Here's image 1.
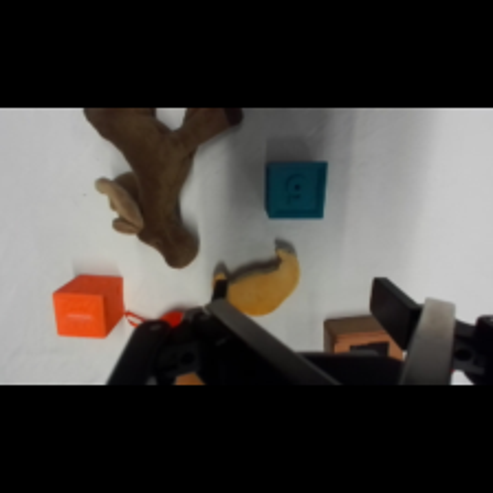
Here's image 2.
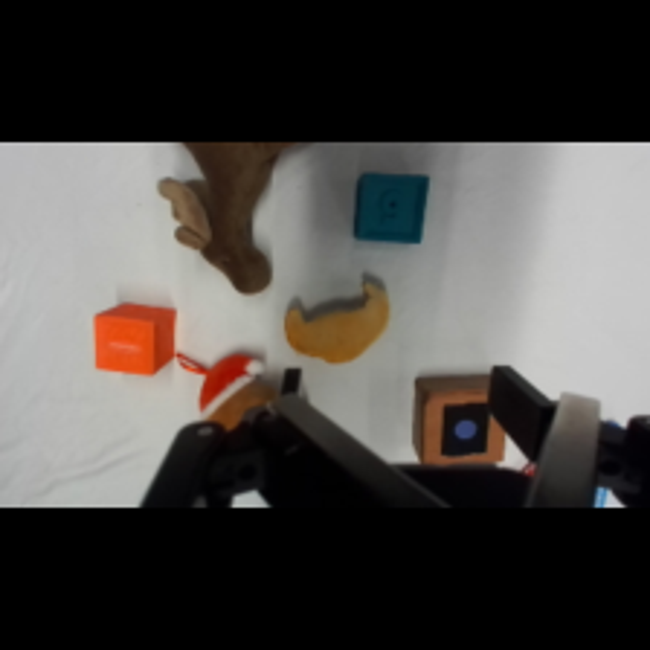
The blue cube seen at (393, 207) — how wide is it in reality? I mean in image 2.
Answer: ~6.0 cm
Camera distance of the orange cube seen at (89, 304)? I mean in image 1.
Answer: ~29.6 cm
